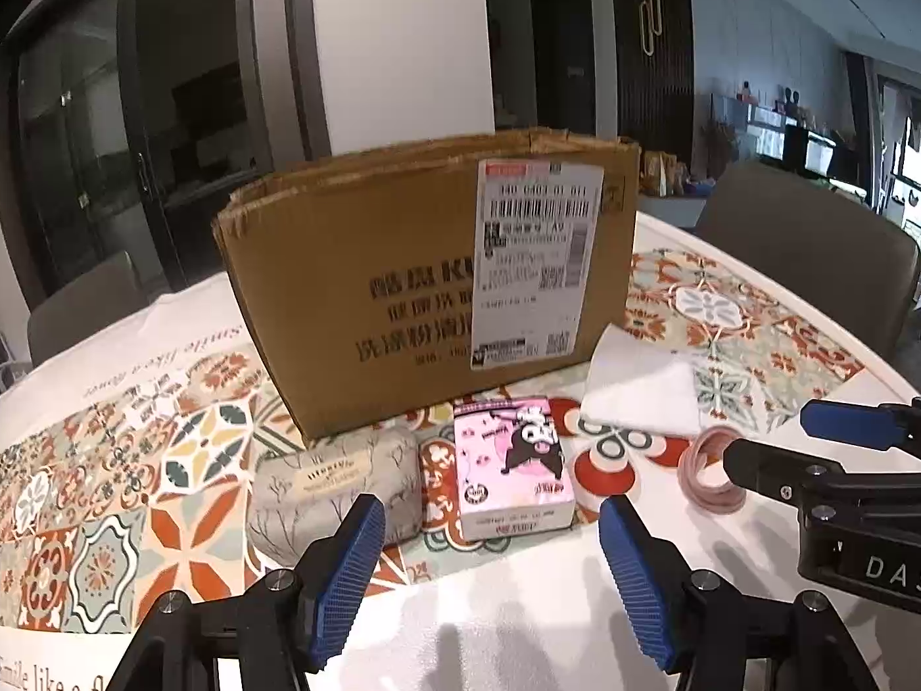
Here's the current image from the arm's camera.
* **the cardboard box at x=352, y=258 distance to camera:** 7.0 inches
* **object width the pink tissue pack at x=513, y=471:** 2.0 inches
